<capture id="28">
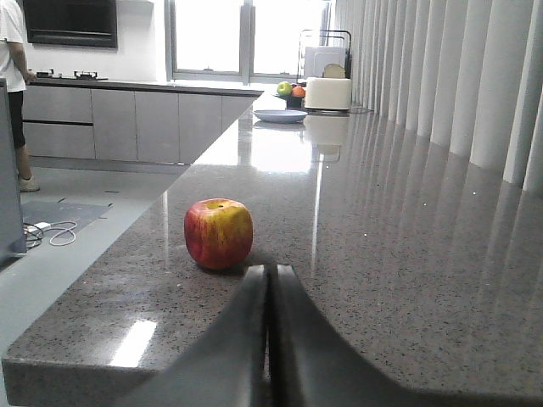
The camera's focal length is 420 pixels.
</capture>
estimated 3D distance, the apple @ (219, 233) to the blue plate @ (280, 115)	49.5 inches.
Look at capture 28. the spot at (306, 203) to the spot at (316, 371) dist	23.5 inches.
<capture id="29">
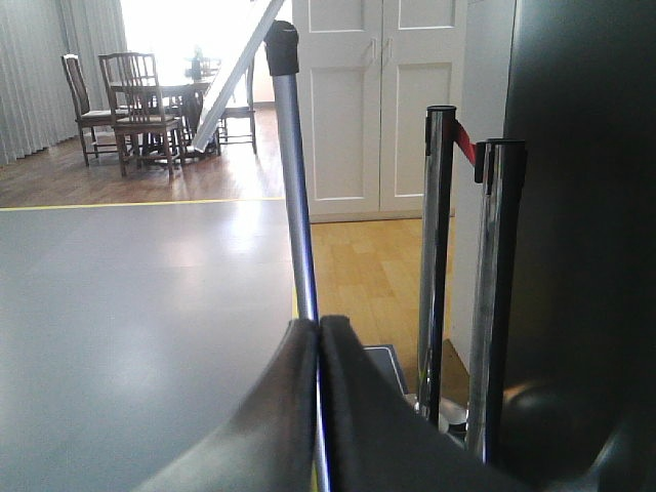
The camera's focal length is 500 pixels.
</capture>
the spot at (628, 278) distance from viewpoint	27.9 inches.
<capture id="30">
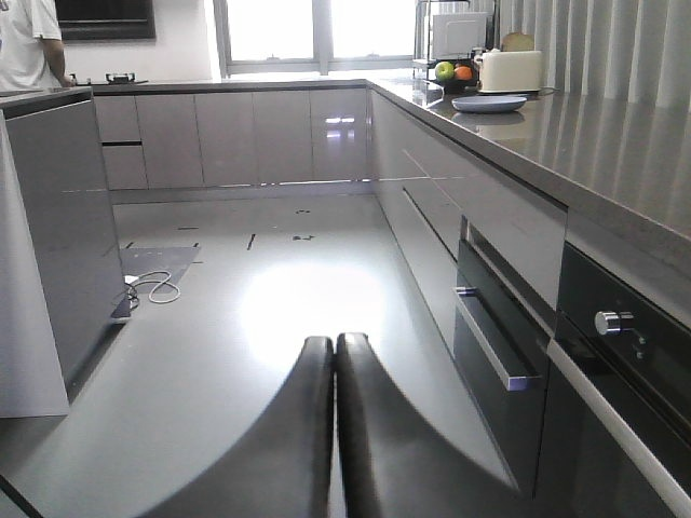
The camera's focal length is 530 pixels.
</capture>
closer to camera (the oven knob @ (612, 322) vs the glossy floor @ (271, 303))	The oven knob.
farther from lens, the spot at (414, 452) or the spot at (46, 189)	The spot at (46, 189).
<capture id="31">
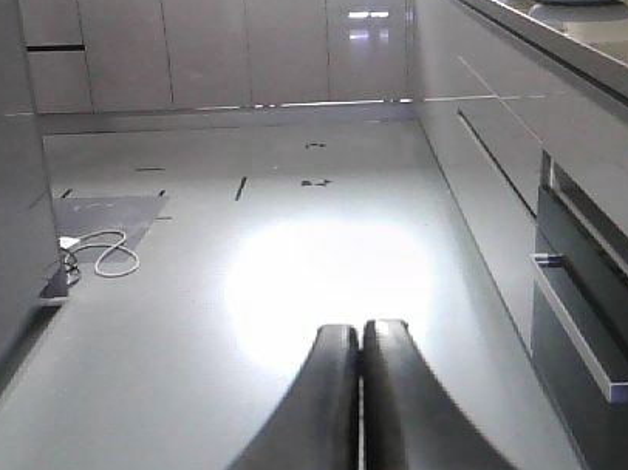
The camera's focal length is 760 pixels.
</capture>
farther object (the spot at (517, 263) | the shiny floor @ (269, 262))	The shiny floor @ (269, 262).
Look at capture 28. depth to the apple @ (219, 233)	16.3 inches.
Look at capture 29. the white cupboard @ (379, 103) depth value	118.4 inches.
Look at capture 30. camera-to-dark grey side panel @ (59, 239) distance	64.9 inches.
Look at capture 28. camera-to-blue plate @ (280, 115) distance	64.0 inches.
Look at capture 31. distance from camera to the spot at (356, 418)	3.7 inches.
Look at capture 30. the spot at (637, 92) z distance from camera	64.1 inches.
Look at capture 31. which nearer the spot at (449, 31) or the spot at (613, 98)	The spot at (613, 98).
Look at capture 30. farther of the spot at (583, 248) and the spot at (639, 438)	The spot at (583, 248).
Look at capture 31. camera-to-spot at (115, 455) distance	62.2 inches.
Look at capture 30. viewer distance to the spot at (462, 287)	59.9 inches.
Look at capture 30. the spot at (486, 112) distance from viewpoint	63.0 inches.
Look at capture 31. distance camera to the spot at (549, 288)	53.5 inches.
